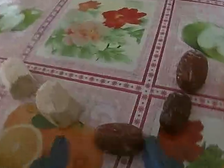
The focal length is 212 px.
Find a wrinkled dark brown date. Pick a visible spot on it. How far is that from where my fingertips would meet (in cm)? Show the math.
Where the fingertips would meet: pixel (105, 145), depth ≈ 12.9 cm
Wrinkled dark brown date: pixel (119, 138), depth ≈ 11.7 cm
Ahead = object depth - fingertip depth = 11.7 - 12.9 = -1.2 cm
Right of the fingertips ≈ 0.8 cm
Down from the fingertips ≈ -0.8 cm
Total distance = √(ahead² + right² + down²) = √((-1.2)² + 0.8² + (-0.8)²) = 1.6 cm
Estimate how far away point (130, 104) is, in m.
0.144
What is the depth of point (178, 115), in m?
0.118
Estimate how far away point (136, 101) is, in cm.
14.5
